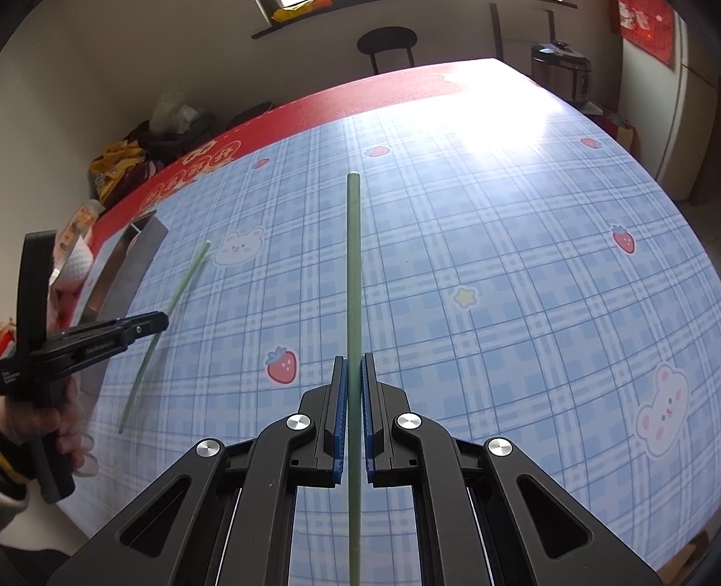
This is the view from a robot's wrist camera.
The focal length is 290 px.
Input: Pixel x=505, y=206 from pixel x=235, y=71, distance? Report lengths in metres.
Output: Just about 1.302 metres.
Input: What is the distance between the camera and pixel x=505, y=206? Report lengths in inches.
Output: 8.4 inches or so.
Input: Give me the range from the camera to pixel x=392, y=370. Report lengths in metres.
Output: Estimated at 0.173 metres.
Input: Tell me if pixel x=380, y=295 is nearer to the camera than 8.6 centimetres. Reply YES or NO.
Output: NO.
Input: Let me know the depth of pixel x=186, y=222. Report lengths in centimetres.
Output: 35.5 centimetres from the camera.
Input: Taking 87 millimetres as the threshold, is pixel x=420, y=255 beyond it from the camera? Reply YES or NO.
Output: YES.
